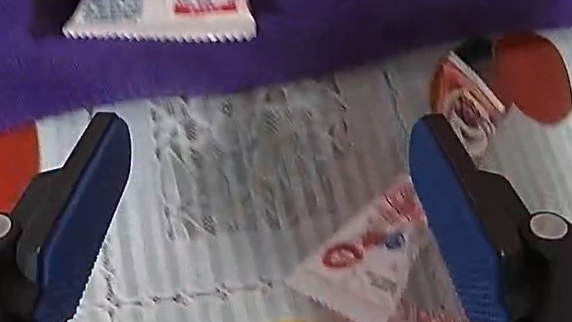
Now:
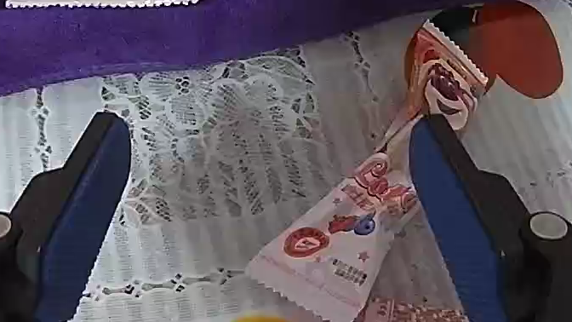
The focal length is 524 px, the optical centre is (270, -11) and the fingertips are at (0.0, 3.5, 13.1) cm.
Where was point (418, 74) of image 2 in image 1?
[443, 103]
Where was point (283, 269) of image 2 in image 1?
[321, 280]
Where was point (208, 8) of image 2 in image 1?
[257, 42]
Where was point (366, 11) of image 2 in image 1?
[397, 43]
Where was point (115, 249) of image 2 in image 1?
[164, 260]
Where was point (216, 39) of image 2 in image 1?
[262, 70]
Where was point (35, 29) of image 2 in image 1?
[93, 58]
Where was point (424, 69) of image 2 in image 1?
[448, 99]
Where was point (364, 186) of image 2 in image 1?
[394, 206]
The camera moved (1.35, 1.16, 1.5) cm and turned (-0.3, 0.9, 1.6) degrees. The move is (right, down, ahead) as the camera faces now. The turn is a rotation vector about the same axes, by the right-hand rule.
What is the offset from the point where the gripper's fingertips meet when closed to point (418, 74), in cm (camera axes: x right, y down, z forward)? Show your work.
Same point in image 1: (443, 103)
Lens distortion: too large to triangulate
Estimated depth ≈ 19.4 cm
Right of the camera ≈ 5.7 cm
Down from the camera ≈ 3.3 cm
From the fingertips = (right, down, depth) − fingertips = (5.7, 3.3, 19.4) − (0.0, 3.5, 13.1) = (5.7, -0.2, 6.3) cm
Between the fingers? no
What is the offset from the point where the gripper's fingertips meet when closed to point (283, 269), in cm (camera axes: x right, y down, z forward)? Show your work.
Same point in image 1: (321, 280)
Lens distortion: too large to triangulate
Estimated depth ≈ 13.9 cm
Right of the camera ≈ 0.4 cm
Down from the camera ≈ 8.3 cm
From the fingertips = (right, down, depth) − fingertips = (0.4, 8.3, 13.9) − (0.0, 3.5, 13.1) = (0.4, 4.8, 0.8) cm
Between the fingers? no
